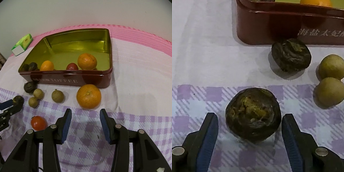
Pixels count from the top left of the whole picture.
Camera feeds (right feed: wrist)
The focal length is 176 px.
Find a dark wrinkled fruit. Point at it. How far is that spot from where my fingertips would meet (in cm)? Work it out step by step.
Where the fingertips would meet: pixel (248, 117), depth ≈ 13.1 cm
Dark wrinkled fruit: pixel (253, 115), depth ≈ 11.1 cm
Ahead = object depth - fingertip depth = 11.1 - 13.1 = -2.0 cm
Right of the fingertips ≈ 0.3 cm
Down from the fingertips ≈ -0.7 cm
Total distance = sqrt(ahead^2 + right^2 + down^2) = sqrt((-2.0)^2 + 0.3^2 + (-0.7)^2) = 2.1 cm
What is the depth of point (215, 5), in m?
0.185
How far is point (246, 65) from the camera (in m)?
0.154
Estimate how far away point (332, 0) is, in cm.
20.3
